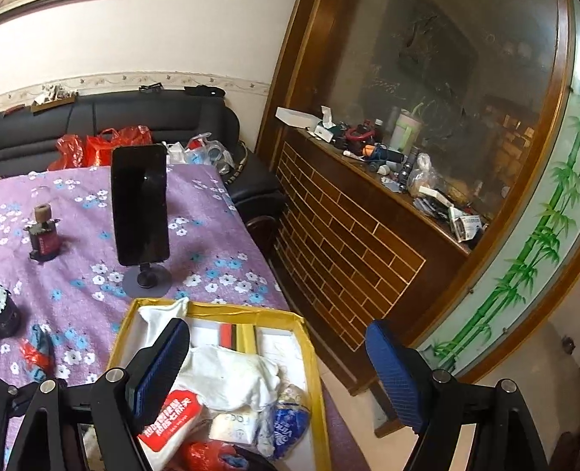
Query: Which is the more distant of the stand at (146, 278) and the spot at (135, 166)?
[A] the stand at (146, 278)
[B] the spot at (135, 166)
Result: A
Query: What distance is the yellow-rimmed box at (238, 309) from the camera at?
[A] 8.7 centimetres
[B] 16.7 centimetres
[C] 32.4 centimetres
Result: C
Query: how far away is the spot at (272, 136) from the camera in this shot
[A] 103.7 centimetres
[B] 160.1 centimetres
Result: B
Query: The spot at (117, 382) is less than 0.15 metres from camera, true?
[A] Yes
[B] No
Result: A
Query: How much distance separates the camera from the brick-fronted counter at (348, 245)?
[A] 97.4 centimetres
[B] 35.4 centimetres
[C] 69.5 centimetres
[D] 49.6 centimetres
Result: A
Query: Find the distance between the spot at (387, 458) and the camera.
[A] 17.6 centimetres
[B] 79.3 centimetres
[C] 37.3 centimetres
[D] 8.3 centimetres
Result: B
